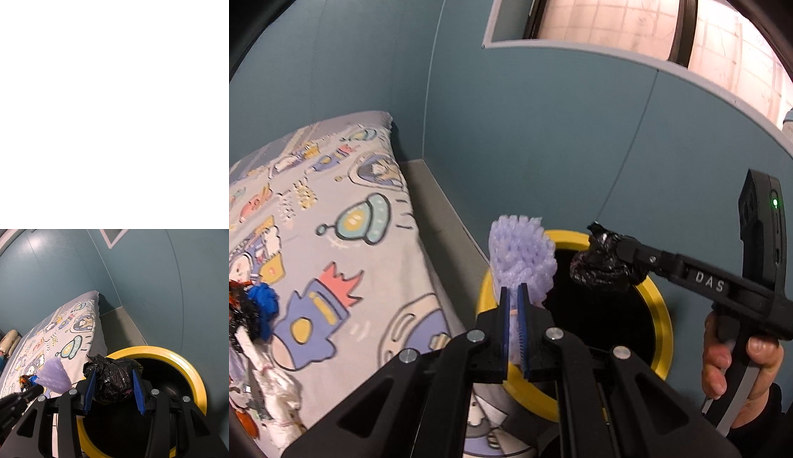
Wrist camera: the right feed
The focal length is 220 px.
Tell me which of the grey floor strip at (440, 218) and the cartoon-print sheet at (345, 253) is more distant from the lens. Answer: The farther one is the grey floor strip.
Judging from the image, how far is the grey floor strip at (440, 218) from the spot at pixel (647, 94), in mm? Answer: I'd say 1071 millimeters.
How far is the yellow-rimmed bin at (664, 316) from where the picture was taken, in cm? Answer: 24.6 centimeters, roughly.
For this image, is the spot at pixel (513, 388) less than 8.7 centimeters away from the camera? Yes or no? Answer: No
